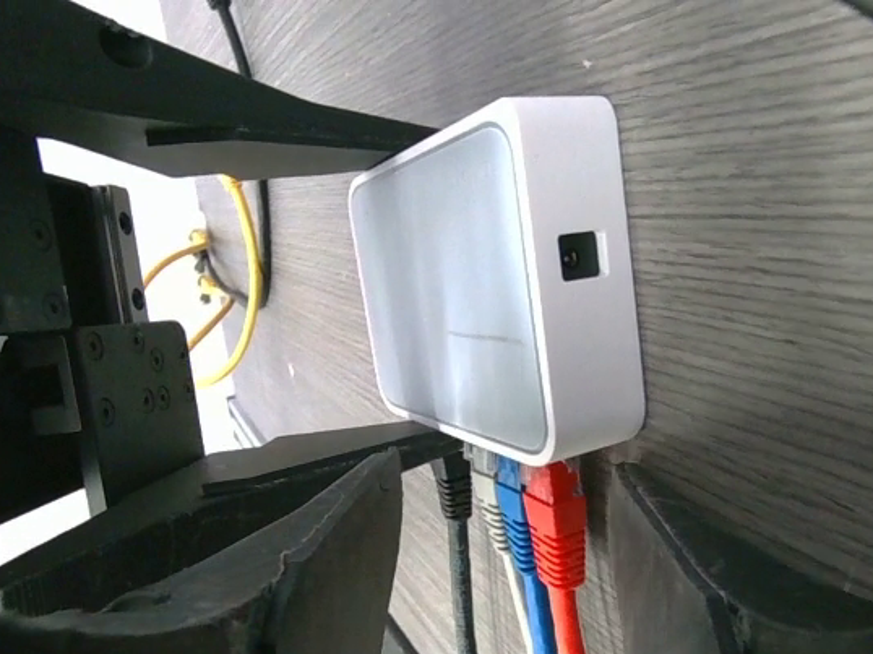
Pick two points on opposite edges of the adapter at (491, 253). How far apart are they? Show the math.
Real span ≈ 6.9 cm
Edges: (477, 113), (513, 458)
Apparent span = √((513 - 477)² + (458 - 113)²) = 347 px
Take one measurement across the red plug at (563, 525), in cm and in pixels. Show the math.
Real span ≈ 1.3 cm
Edges: (531, 532), (585, 522)
Apparent span = √((585 - 531)² + (532 - 522)²) = 55 px
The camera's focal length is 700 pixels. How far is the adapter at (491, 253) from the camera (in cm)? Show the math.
Distance = focal length × real span / apparent span = 700 × 6.9 / 347 = 13.9 cm
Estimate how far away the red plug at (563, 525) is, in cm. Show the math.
Distance = focal length × real span / apparent span = 700 × 1.3 / 55 = 16.5 cm
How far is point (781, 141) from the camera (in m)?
0.103
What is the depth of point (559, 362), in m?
0.129
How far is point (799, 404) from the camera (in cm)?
11.1
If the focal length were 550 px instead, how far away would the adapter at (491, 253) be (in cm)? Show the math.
Distance = focal length × real span / apparent span = 550 × 6.9 / 347 = 10.9 cm
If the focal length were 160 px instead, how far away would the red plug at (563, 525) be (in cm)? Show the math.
Distance = focal length × real span / apparent span = 160 × 1.3 / 55 = 3.8 cm
